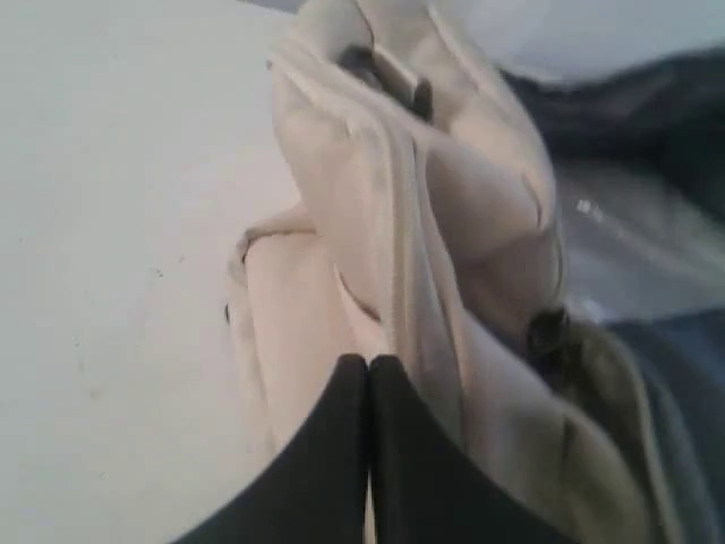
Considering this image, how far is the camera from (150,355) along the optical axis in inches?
10.68

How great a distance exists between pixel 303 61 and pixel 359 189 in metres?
0.08

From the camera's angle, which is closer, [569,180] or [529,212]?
[529,212]

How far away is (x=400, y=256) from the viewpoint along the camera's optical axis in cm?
12.3

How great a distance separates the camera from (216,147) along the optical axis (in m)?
0.43

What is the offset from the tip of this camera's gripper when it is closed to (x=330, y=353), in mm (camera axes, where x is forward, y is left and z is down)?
(151, 16, 20)

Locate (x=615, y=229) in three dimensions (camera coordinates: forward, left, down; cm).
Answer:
(36.7, -16.7, -1.1)

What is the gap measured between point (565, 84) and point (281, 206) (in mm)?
210

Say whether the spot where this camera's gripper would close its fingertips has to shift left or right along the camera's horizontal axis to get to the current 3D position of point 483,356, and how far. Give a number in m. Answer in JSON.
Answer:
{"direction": "right", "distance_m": 0.027}

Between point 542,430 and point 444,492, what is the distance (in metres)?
0.08

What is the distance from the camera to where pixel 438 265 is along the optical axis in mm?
126

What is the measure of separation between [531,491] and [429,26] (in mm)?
184

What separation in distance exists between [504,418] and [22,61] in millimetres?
475

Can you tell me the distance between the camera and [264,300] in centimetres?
29.4

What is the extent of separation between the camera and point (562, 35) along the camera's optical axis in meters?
0.70

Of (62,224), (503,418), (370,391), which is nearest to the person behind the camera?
(370,391)

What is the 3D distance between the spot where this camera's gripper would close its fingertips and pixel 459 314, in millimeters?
28

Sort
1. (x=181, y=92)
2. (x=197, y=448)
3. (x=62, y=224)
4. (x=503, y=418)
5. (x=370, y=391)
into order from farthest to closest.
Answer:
(x=181, y=92) → (x=62, y=224) → (x=197, y=448) → (x=503, y=418) → (x=370, y=391)

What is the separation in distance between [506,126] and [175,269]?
0.21m

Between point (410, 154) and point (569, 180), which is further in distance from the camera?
point (569, 180)

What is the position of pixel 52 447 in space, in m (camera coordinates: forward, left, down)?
(0.227, 0.124, 0.081)

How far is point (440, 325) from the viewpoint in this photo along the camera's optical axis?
125 mm

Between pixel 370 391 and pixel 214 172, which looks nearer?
pixel 370 391

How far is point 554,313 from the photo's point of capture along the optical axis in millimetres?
181

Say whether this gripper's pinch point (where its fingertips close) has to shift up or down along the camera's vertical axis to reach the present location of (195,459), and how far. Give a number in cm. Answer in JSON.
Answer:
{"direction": "down", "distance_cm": 5.8}

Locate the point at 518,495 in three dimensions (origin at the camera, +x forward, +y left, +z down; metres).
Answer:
(0.140, -0.039, 0.062)

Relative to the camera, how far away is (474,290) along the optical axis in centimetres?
17.1
